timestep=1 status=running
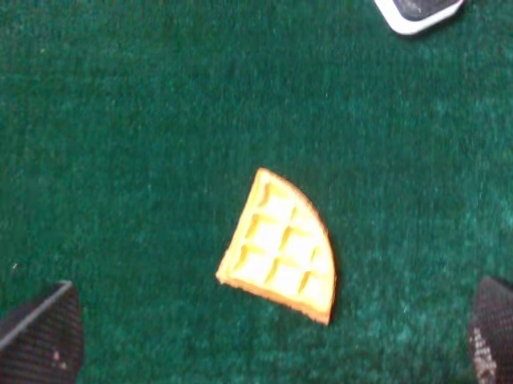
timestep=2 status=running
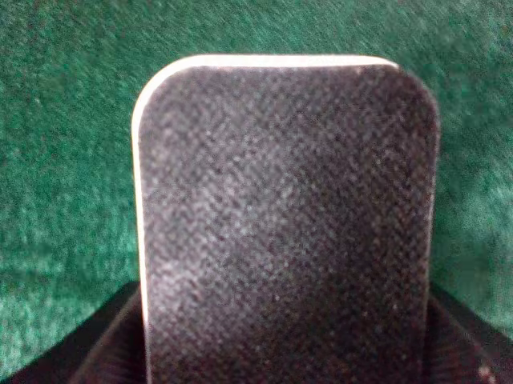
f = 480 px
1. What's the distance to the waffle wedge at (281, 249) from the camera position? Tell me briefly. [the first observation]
Approximately 33.5 centimeters.
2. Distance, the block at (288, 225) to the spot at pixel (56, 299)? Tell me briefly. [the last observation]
roughly 19.4 centimeters
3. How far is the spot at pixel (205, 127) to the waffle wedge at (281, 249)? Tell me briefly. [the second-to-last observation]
Estimated: 11.1 centimeters.
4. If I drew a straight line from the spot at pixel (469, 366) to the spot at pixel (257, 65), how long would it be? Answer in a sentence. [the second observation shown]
That's roughly 6.1 centimeters.
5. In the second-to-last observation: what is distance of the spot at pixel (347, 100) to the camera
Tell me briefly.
Maybe 37.7 centimeters.
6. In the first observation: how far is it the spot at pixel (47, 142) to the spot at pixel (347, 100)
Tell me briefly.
Roughly 22.8 centimeters in a straight line.
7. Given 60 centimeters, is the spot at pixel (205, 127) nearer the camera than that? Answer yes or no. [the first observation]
Yes
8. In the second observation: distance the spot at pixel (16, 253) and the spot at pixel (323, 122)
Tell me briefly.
Around 19.8 centimeters, point to point.
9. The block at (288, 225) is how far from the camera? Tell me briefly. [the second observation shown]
Maybe 8.8 centimeters.
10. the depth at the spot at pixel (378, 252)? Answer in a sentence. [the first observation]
The camera is 37.0 centimeters from the spot at pixel (378, 252).
